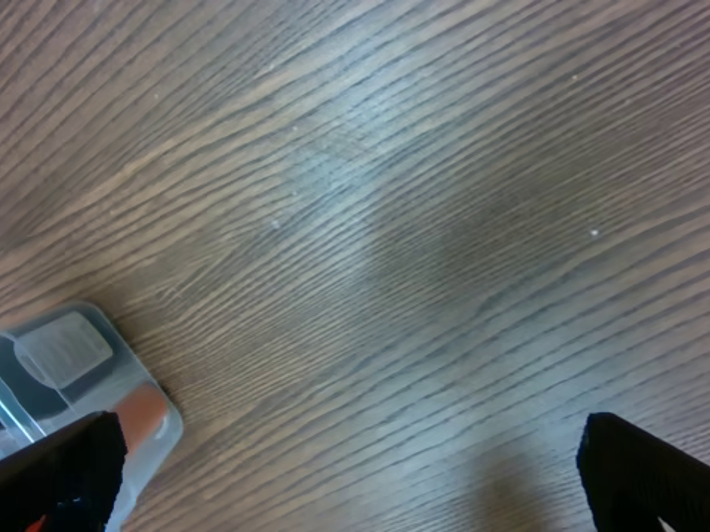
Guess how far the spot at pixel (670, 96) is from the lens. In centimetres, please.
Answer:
22.9 centimetres.
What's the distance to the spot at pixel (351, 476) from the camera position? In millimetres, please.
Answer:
309 millimetres.
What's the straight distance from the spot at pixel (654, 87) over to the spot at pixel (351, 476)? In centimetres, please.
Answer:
27.6 centimetres.
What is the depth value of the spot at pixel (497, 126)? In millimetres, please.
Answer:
243 millimetres.
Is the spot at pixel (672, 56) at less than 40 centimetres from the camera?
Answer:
Yes.
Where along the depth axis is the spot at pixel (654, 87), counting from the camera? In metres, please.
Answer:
0.229 metres.
